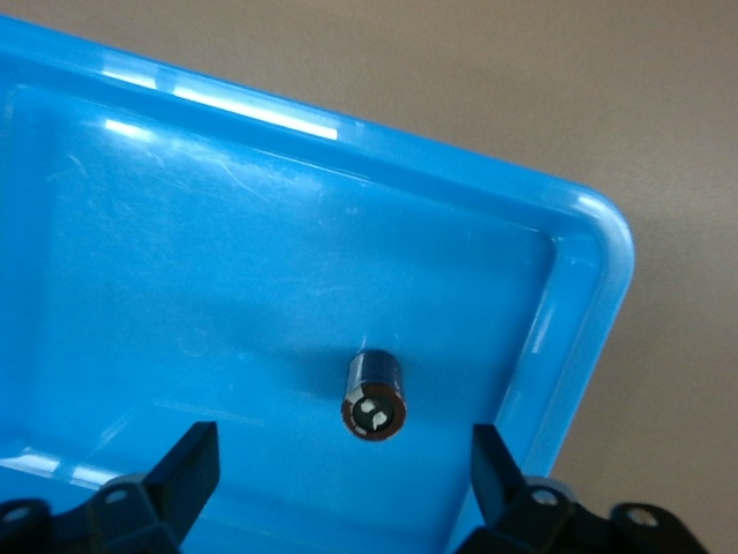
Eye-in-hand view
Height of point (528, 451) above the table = 2.5 cm
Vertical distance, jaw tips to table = 8.3 cm
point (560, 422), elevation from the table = 2.9 cm
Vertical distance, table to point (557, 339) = 1.7 cm
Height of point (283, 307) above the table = 0.0 cm
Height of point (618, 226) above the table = 3.4 cm
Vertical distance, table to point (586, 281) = 2.2 cm
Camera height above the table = 22.9 cm
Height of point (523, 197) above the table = 2.9 cm
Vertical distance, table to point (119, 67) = 3.2 cm
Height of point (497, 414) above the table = 0.0 cm
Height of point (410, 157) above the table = 2.9 cm
